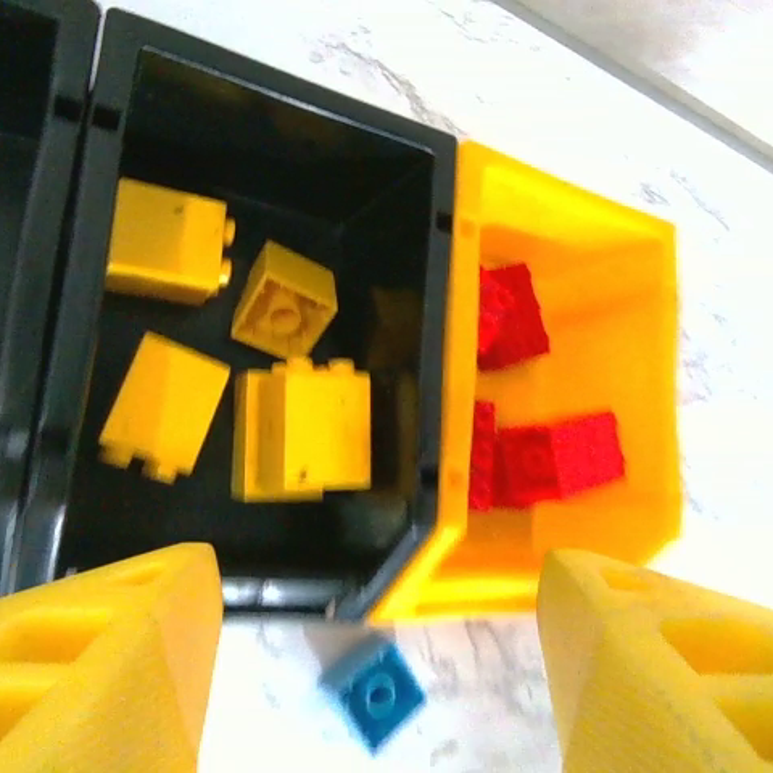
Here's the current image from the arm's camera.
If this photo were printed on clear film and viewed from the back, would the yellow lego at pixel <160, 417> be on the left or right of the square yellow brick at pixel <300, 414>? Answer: right
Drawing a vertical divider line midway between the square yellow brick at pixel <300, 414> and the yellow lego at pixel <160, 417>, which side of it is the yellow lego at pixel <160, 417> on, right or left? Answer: left
